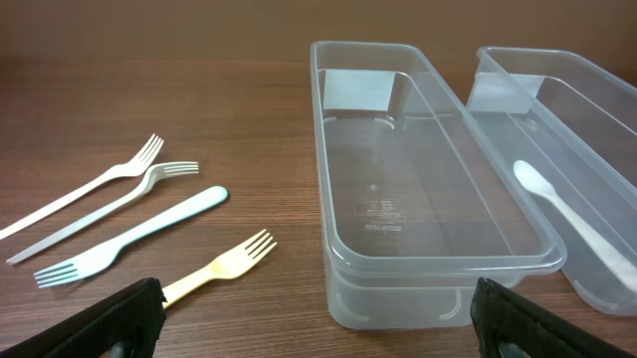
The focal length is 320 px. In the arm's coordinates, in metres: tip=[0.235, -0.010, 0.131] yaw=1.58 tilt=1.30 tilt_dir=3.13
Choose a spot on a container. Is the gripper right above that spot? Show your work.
Container: at (434, 225)
Going straight down, the gripper lands: below the image
Error right in the image: about 0.118 m
Error up in the image: about 0.154 m
Image right, in the arm's axes = (cos(yaw), sin(yaw)) = (cos(1.58), sin(1.58)) = (-0.009, 1.000)
Image up, in the arm's axes = (-sin(yaw), cos(yaw)) = (-1.000, -0.009)
Move = error right * image right + error up * image up = 0.118 * (-0.009, 1.000) + 0.154 * (-1.000, -0.009) = (-0.155, 0.117) m
New position = tip + move = (0.235, -0.010) + (-0.155, 0.117) = (0.080, 0.107) m
Length of the move = sqrt((-0.155)^2 + 0.117^2) = 0.194 m
Lined up (within 0.02 m)? 0.194 >= 0.02, so no
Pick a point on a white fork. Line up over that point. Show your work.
White fork: at (131, 169)
Going straight down, the gripper lands: below the image
Error right in the image: about -0.190 m
Error up in the image: about 0.210 m
Image right, in the arm's axes = (cos(yaw), sin(yaw)) = (cos(1.58), sin(1.58)) = (-0.009, 1.000)
Image up, in the arm's axes = (-sin(yaw), cos(yaw)) = (-1.000, -0.009)
Move = error right * image right + error up * image up = -0.190 * (-0.009, 1.000) + 0.210 * (-1.000, -0.009) = (-0.208, -0.192) m
New position = tip + move = (0.235, -0.010) + (-0.208, -0.192) = (0.027, -0.202) m
Length of the move = sqrt((-0.208)^2 + (-0.192)^2) = 0.283 m
Lined up to begin with (within 0.02 m)? 0.283 >= 0.02, so no
